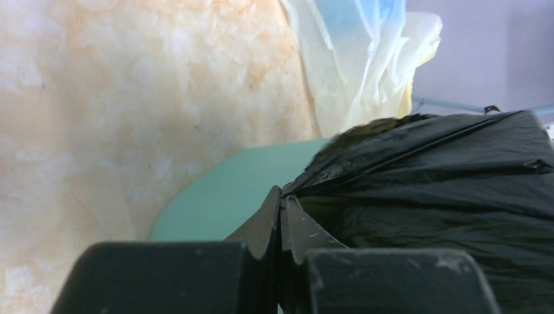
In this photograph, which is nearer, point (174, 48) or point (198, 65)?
point (174, 48)

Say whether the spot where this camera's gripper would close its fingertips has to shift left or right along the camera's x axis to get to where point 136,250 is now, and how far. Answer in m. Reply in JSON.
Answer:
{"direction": "left", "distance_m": 0.017}

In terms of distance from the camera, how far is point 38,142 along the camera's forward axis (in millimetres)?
184

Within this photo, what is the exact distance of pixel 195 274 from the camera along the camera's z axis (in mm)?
31

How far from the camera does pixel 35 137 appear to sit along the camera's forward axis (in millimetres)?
183

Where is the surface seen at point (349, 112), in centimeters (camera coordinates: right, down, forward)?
(10.7, -7.1, 44.8)

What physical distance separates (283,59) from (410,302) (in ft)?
1.36

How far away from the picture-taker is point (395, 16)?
1.544 feet

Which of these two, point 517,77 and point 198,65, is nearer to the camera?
point 198,65

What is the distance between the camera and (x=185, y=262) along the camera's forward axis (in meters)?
0.03

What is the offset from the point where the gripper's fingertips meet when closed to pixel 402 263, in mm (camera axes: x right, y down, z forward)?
(14, -7, -117)

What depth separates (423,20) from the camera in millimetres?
534

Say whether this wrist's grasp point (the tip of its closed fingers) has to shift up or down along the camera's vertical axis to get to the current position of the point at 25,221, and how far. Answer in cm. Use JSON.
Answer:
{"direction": "down", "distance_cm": 2.2}

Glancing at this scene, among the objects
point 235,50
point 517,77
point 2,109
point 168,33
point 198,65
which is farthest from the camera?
point 517,77

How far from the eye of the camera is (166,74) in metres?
0.26

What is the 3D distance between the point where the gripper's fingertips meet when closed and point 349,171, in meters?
0.04

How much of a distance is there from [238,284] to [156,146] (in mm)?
245

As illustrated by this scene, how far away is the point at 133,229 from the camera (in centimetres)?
23.2

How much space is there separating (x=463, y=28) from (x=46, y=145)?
2.887ft

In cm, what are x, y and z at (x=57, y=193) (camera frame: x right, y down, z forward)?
(-15.4, 2.5, 19.1)

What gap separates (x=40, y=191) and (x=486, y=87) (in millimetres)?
887

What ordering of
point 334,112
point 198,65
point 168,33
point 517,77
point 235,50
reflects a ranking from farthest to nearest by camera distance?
point 517,77, point 334,112, point 235,50, point 198,65, point 168,33

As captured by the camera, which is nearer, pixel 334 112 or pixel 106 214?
pixel 106 214

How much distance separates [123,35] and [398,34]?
0.42 m

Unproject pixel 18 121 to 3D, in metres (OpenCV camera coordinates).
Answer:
(-0.167, -0.023, 0.177)

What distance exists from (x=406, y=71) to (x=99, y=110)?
47.5cm

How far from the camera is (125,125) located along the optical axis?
229mm
